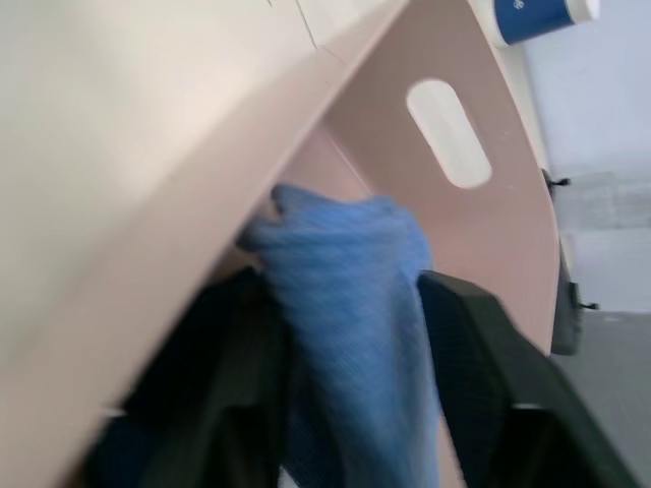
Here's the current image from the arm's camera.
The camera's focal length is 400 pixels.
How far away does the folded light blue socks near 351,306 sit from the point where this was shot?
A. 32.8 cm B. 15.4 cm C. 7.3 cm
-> C
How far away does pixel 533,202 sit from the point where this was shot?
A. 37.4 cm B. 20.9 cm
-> B
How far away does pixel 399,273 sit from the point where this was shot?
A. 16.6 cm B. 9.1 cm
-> B
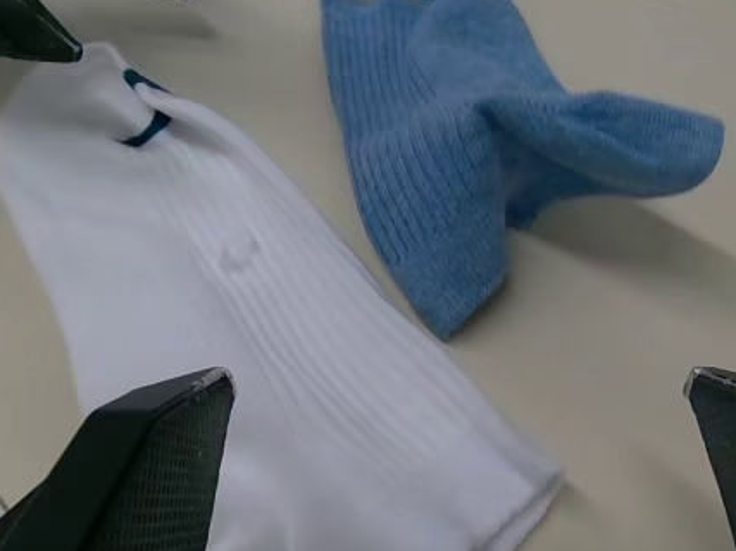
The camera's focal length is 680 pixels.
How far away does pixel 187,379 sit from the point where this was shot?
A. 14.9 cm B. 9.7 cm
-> B
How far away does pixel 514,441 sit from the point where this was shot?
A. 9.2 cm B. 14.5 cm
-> B
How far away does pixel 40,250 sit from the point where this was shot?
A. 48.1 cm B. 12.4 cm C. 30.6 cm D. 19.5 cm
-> D
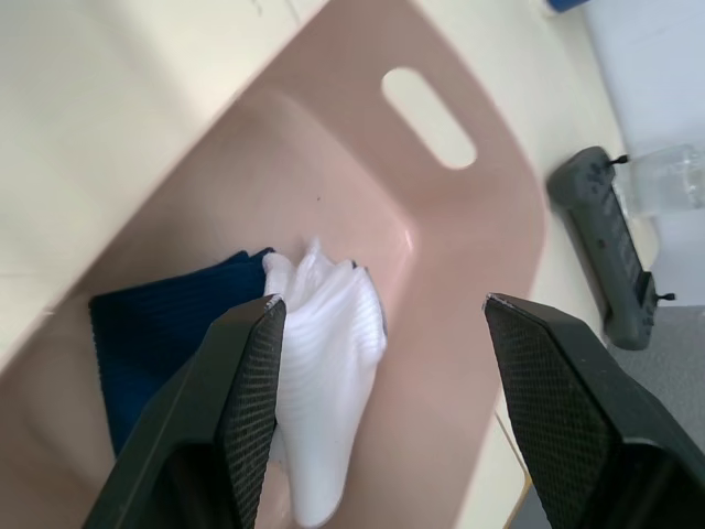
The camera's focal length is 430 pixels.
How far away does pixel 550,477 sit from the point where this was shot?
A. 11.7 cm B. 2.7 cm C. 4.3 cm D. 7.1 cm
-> D
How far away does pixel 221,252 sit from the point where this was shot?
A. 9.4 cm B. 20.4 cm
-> B
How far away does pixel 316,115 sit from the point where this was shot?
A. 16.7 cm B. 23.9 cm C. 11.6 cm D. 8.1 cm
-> B
